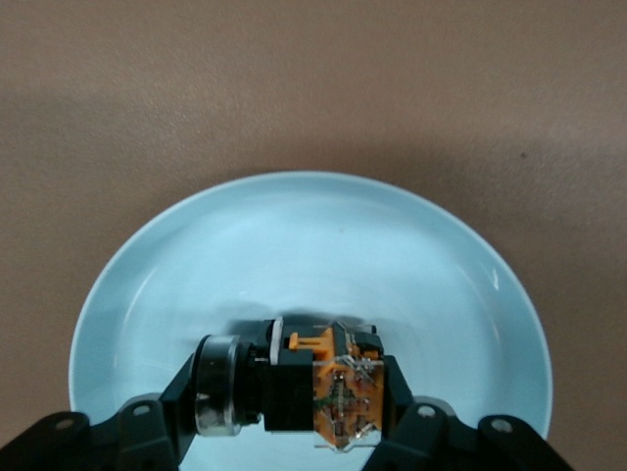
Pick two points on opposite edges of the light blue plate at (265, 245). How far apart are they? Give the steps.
Real span ≈ 16.1 cm
Edges: (90, 293), (532, 307)
Span in the image = √((532 − 90)² + (307 − 293)²) = 442 px
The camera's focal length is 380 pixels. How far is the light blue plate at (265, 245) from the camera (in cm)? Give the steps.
Distance from the camera = focal length × real span / span in the image = 380 × 16.1 / 442 = 13.8 cm
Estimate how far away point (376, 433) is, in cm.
13.1
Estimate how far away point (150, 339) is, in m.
0.158
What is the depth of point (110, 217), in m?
0.154
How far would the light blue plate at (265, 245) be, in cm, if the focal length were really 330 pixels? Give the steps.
Distance from the camera = focal length × real span / span in the image = 330 × 16.1 / 442 = 12.0 cm
